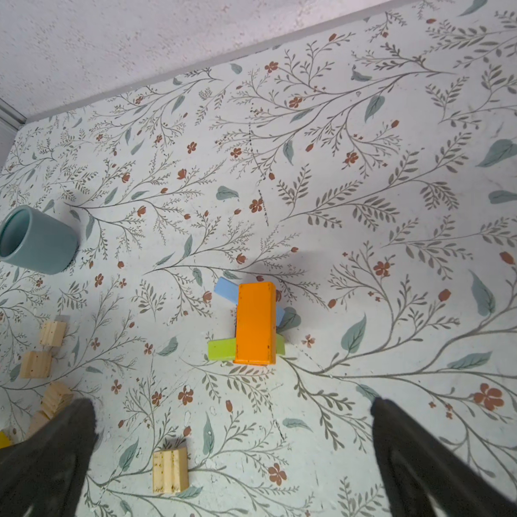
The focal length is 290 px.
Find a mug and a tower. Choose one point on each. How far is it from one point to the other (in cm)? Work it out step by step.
Mug: at (33, 239), depth ≈ 37.3 cm
Tower: at (255, 322), depth ≈ 22.2 cm
Gap in the image plane ≈ 28.4 cm
Depth gap = 37.3 - 22.2 = 15.1 cm
Total distance = sqrt(gap in the image plane^2 + depth gap^2) = sqrt(28.4^2 + 15.1^2) = 32.2 cm
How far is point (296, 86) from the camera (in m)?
0.360
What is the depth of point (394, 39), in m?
0.322
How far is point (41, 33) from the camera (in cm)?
49.6
